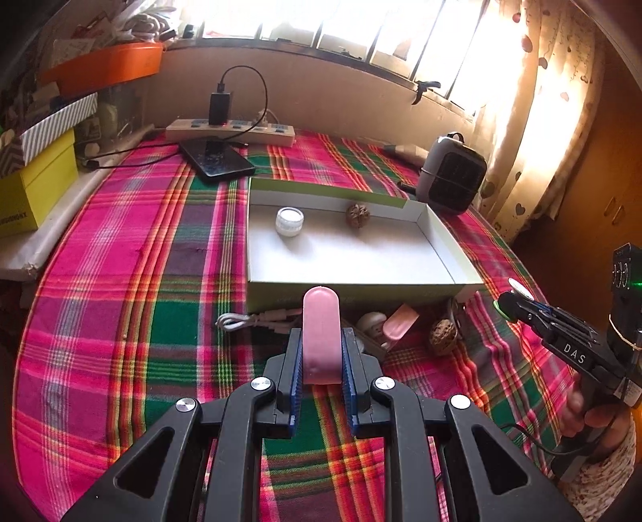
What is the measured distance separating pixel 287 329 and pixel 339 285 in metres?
0.049

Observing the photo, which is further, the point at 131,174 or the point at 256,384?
the point at 131,174

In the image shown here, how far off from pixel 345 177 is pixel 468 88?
1.943 feet

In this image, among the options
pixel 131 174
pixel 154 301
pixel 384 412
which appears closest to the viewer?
pixel 384 412

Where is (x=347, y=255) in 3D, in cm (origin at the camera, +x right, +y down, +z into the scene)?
(2.7, -1.8, 25.0)

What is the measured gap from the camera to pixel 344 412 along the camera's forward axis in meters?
0.146

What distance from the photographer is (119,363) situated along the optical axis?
11.9 cm

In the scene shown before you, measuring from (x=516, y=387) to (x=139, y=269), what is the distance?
393mm

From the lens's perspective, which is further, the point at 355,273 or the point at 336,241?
the point at 336,241

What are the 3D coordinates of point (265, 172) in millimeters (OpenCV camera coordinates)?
(-79, -144, 326)

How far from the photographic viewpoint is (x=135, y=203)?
0.220m

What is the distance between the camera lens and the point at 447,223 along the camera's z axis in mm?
379

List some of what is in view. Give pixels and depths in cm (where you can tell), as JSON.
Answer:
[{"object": "power strip", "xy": [230, 131], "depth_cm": 37.5}, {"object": "white cable", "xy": [249, 321]}, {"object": "open white box", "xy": [361, 261], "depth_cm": 24.9}, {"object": "dark phone", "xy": [218, 160], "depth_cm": 30.7}, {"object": "small white jar", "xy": [289, 222], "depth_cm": 23.4}, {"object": "walnut", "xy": [358, 215], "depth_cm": 27.0}]

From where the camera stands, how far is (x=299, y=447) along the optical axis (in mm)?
124

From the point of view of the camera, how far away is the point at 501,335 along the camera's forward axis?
235 millimetres

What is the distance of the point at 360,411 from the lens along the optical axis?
0.068 metres

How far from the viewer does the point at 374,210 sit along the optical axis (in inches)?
12.16

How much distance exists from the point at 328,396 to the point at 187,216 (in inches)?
8.63
